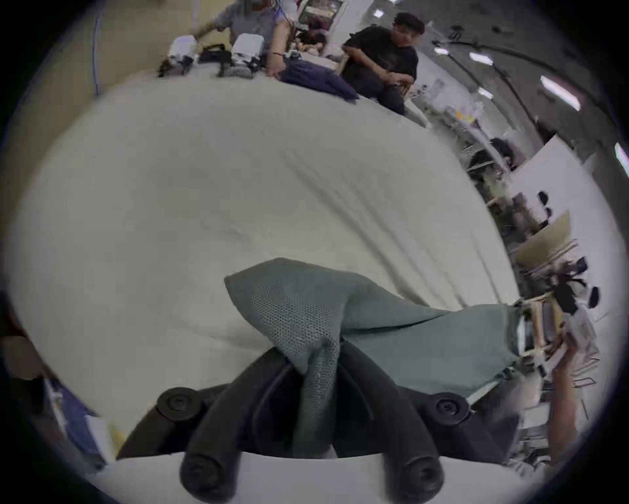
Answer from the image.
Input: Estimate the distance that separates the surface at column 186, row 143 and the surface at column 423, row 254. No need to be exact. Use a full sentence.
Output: As the crow flies, the surface at column 186, row 143 to the surface at column 423, row 254 is 487 millimetres.
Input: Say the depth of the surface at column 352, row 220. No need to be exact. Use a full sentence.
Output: In this image, the depth of the surface at column 352, row 220 is roughly 282 millimetres.
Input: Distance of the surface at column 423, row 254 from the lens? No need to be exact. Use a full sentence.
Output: In camera coordinates, the surface at column 423, row 254 has a depth of 305 millimetres.
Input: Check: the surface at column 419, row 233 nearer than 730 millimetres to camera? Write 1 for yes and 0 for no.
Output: 1
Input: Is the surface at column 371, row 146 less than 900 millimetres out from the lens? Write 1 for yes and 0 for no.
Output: 1
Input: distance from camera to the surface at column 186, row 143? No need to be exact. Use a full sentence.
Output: Judging by eye, the surface at column 186, row 143 is 255 millimetres from the camera.
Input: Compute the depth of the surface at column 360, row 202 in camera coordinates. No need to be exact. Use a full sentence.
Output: The camera is separated from the surface at column 360, row 202 by 306 millimetres.
